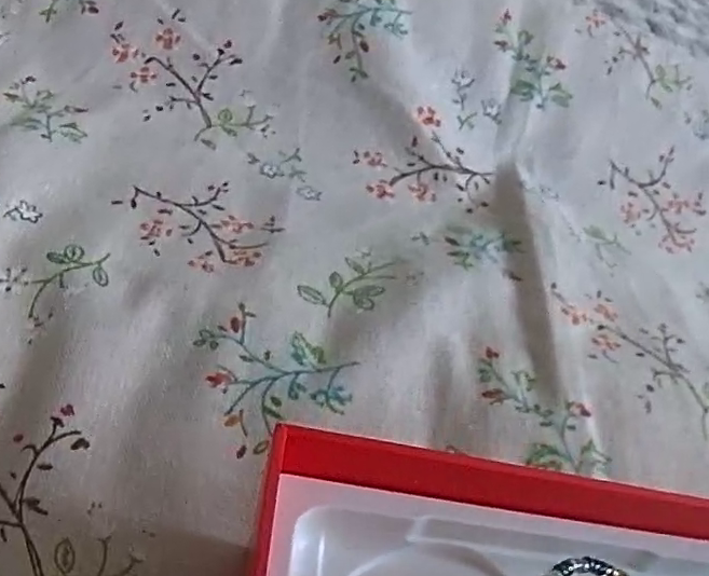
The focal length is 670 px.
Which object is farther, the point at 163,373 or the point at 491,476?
the point at 163,373

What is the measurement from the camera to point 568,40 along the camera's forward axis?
1.177 ft

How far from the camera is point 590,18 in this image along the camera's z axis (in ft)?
1.206

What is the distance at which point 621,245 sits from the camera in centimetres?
32.5

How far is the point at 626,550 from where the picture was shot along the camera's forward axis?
0.520 ft

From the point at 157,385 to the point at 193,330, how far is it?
0.072 feet

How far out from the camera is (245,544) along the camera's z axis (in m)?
0.184

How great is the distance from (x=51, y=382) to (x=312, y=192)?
0.134 metres

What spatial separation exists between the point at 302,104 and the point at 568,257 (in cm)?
12.8

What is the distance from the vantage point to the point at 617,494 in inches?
6.00

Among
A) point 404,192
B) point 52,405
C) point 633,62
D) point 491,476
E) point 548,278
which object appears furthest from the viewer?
point 633,62

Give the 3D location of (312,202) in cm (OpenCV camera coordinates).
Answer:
(-1.6, -3.2, 29.1)

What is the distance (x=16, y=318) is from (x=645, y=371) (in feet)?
0.656

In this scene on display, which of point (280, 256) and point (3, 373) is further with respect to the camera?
point (280, 256)

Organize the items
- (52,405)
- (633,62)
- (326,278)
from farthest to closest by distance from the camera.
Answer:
(633,62), (326,278), (52,405)

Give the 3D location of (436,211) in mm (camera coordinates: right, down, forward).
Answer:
(32, -30, 311)

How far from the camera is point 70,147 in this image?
0.895 feet

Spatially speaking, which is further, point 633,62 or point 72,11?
point 633,62

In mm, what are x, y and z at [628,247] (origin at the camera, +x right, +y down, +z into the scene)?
(118, -20, 328)

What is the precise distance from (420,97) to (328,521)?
0.224 meters

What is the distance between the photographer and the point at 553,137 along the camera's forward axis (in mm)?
348

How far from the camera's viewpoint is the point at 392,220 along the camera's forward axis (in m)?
0.296

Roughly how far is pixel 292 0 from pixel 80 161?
0.411ft
